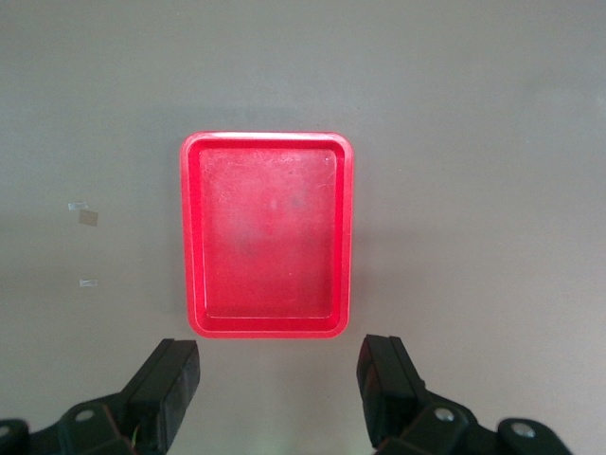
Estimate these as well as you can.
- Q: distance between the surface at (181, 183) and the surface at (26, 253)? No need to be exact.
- It's about 30 centimeters.
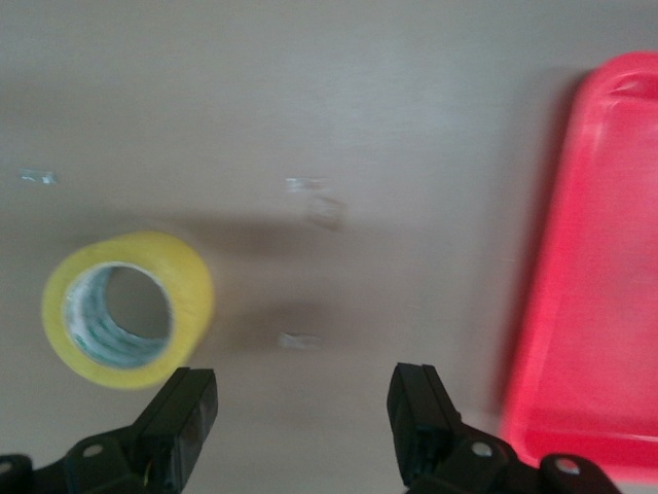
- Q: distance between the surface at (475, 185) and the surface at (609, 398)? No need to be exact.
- It's about 23 centimeters.
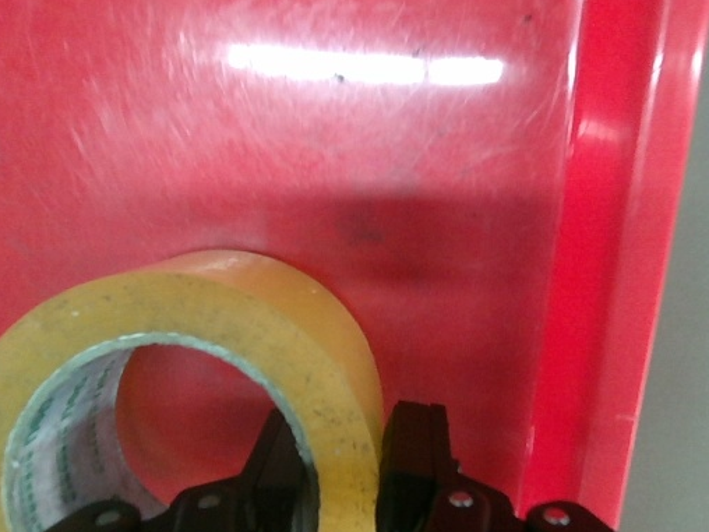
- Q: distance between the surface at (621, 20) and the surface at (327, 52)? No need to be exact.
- It's about 8 centimeters.
